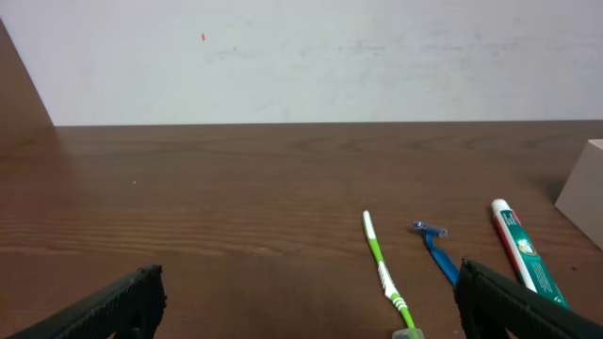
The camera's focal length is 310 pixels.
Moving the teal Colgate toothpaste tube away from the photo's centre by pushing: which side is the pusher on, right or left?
Left
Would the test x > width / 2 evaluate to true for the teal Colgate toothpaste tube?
Yes
